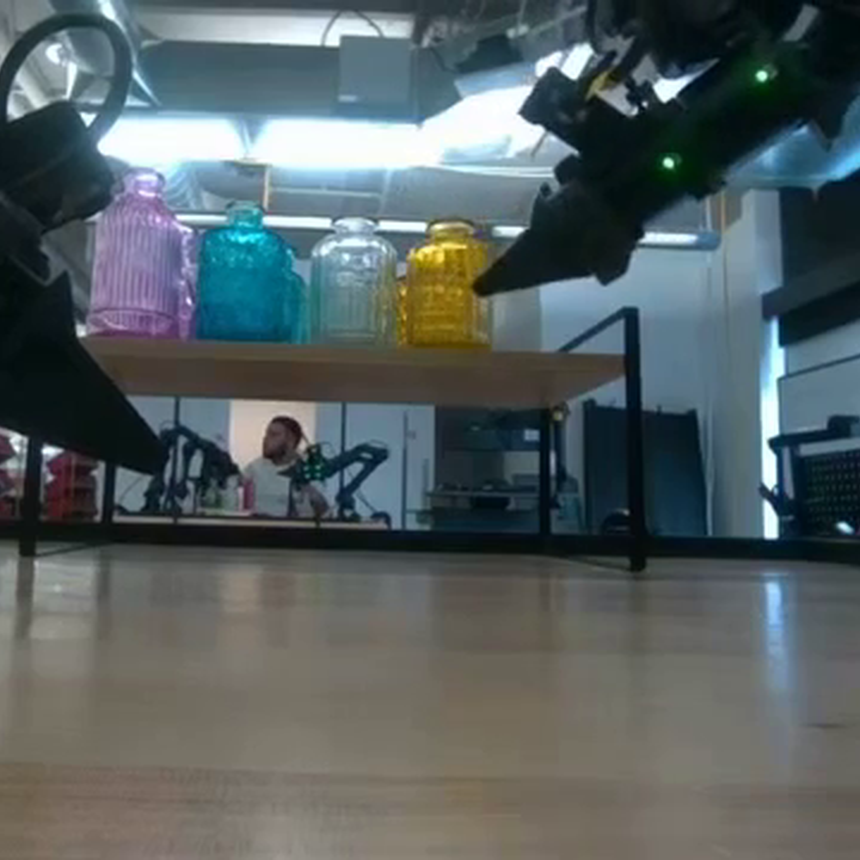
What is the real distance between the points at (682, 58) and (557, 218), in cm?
13.7
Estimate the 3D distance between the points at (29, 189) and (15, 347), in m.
0.063
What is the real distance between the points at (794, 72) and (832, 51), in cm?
3.4
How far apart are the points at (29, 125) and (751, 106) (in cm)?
36.2
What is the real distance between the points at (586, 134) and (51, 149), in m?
0.302
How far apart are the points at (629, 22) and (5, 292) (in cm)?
39.5
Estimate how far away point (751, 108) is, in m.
0.414
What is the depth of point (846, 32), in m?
0.403
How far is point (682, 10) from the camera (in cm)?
42.5
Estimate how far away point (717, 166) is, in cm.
43.4
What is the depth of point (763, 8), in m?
0.433
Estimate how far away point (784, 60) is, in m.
0.404
